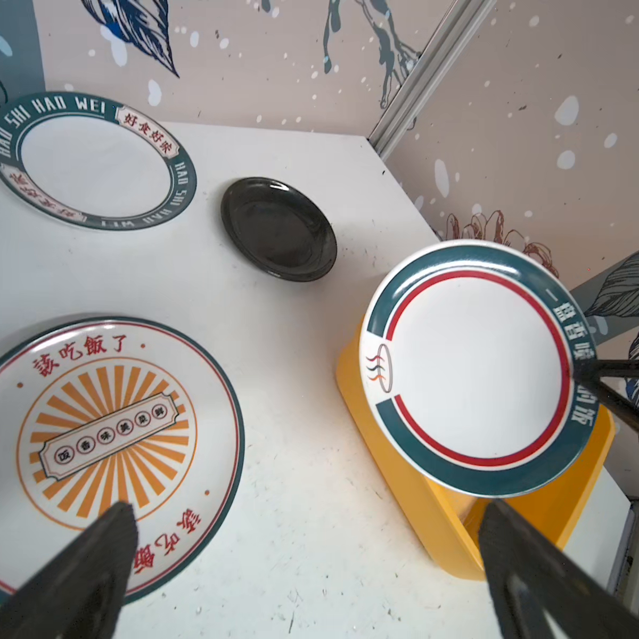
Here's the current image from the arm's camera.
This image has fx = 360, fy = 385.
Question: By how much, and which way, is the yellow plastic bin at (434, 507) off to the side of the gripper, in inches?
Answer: 4.1 inches to the right

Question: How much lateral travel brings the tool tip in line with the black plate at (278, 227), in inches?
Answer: 1.2 inches to the left

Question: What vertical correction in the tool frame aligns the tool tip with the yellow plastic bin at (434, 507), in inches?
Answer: 6.7 inches down

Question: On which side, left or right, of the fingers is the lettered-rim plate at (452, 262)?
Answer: right

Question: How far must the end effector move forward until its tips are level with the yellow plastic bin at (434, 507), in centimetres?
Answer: 12.8 centimetres

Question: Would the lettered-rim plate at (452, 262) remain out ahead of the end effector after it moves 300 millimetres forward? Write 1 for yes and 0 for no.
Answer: 0

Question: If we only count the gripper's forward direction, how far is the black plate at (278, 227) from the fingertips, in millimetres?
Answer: 384 millimetres

